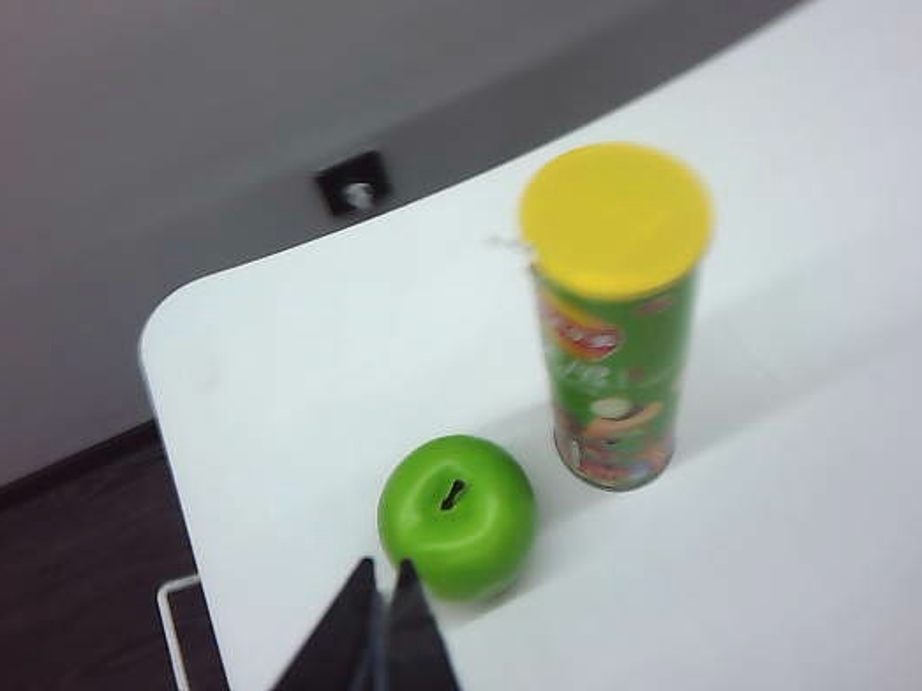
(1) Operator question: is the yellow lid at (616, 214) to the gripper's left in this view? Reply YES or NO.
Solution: NO
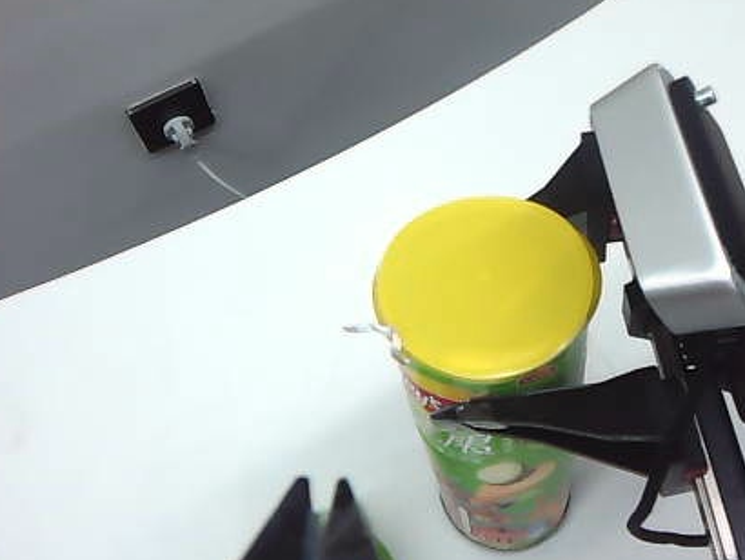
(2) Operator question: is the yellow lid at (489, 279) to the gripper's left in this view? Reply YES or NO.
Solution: NO
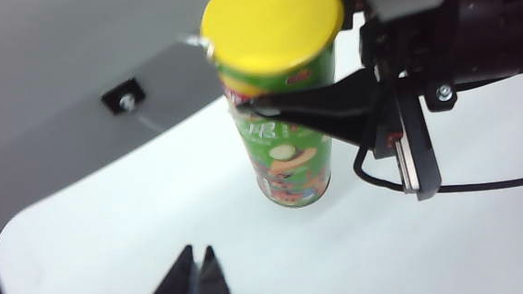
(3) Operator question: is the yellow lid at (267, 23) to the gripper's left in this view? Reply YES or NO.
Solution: NO
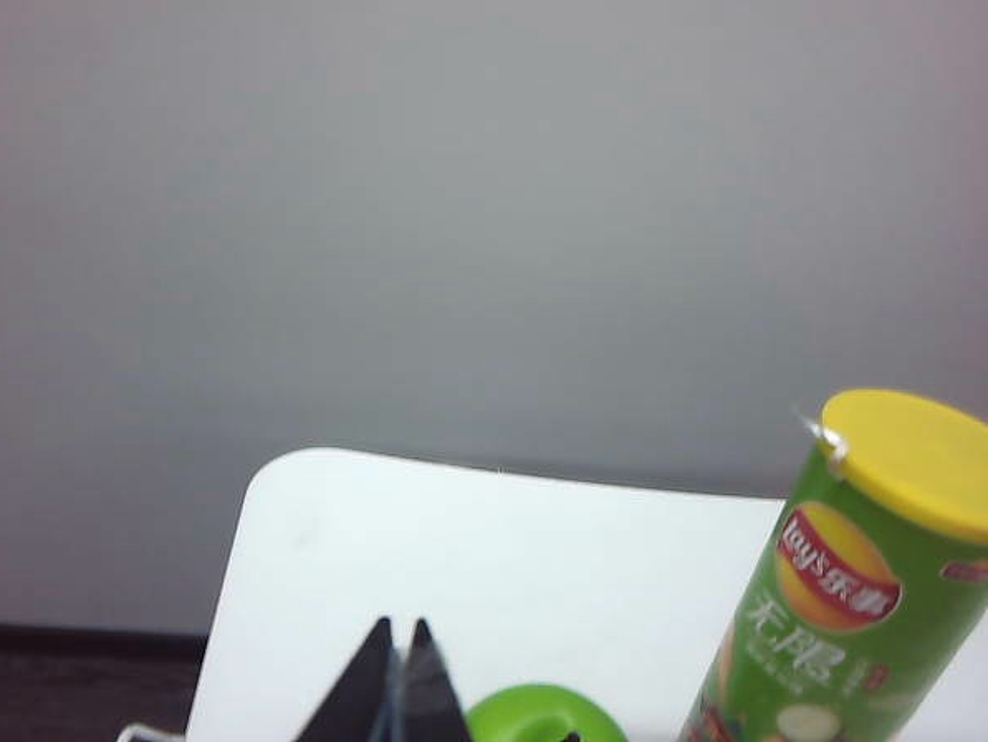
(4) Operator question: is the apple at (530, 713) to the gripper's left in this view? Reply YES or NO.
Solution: NO
